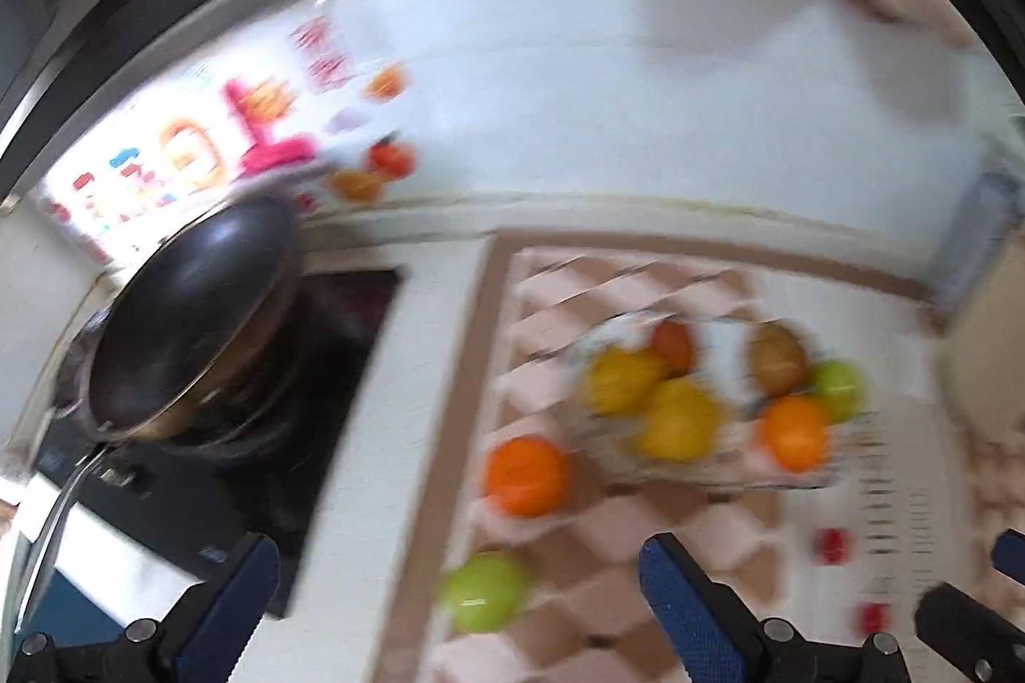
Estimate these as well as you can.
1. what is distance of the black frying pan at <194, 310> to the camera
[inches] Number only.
18.4
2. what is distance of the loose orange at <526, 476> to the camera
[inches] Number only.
12.2
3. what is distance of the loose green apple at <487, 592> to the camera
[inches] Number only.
10.9
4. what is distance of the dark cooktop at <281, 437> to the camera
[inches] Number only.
16.8
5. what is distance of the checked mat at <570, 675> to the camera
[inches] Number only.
10.6
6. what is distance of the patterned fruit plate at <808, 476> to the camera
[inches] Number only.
10.7
